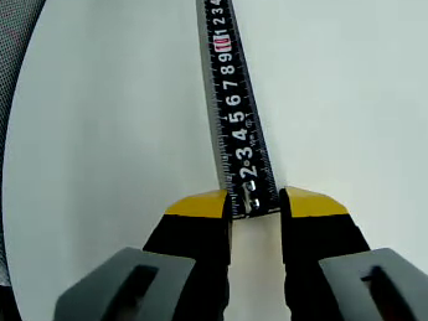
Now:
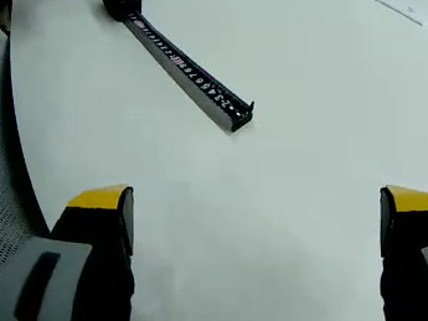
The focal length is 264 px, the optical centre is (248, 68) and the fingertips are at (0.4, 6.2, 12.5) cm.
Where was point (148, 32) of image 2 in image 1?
out of view
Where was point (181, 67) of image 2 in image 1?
[217, 51]
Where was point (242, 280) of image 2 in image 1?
out of view
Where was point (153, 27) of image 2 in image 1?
out of view
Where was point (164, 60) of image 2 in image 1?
[203, 27]
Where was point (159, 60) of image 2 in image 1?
[199, 22]
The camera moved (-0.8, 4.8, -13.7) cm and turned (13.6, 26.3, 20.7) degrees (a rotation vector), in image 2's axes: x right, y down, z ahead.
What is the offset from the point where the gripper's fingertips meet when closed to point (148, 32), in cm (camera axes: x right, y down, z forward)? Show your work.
In image 1: out of view, so can't triangulate
Estimated depth ≈ 31.5 cm
Right of the camera ≈ -12.7 cm
Down from the camera ≈ -4.5 cm
Offset = (right, down, depth) − fingertips = (-12.7, -4.5, 31.5) − (0.4, 6.2, 12.5) = (-13.1, -10.7, 19.0) cm
Is that point where the fingertips would close? no
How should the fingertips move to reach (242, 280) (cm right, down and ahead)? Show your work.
In image 1: out of view, so can't triangulate
Estimated depth ≈ 13.7 cm
Right of the camera ≈ -0.4 cm
Down from the camera ≈ 14.6 cm
Offset = (right, down, depth) − fingertips = (-0.4, 14.6, 13.7) − (0.4, 6.2, 12.5) = (-0.8, 8.4, 1.2) cm
Is that point where the fingertips would close? no
